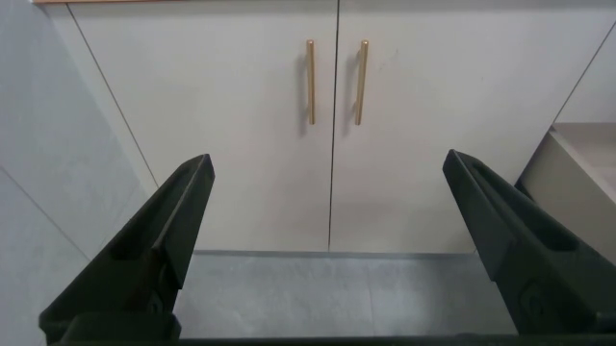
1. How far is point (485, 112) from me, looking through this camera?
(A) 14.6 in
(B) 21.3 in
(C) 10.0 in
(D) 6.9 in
(B) 21.3 in
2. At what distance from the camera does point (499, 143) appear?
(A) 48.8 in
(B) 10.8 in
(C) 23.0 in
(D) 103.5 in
(C) 23.0 in
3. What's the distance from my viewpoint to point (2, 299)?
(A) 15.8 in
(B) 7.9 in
(A) 15.8 in
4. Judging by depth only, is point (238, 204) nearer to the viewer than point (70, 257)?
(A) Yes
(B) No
(B) No
